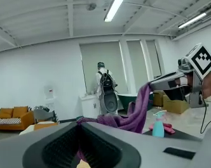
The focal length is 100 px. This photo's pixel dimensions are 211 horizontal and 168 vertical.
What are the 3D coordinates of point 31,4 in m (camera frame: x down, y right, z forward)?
(-1.611, -1.388, 1.156)

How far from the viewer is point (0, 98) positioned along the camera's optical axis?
2085 millimetres

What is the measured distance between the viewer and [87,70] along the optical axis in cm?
326.1

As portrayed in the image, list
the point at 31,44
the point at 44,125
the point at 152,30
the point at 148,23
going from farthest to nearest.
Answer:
the point at 152,30 → the point at 148,23 → the point at 31,44 → the point at 44,125

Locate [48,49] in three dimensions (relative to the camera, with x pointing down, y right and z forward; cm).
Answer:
(-115.6, -187.0, 269.9)

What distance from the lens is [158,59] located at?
4.388 meters

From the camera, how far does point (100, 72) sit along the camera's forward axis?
97.51 inches

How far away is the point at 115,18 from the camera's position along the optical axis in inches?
103.62

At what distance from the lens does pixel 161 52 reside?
4.258 m

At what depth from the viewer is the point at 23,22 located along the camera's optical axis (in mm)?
1514

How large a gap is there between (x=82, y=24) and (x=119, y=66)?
6.641 ft

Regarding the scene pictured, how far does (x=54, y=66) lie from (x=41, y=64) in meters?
0.446

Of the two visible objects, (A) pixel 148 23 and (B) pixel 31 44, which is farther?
(A) pixel 148 23

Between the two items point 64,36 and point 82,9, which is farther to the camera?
point 64,36

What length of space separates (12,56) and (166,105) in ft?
17.504

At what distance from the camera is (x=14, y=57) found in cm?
226.3

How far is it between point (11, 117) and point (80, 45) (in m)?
3.425
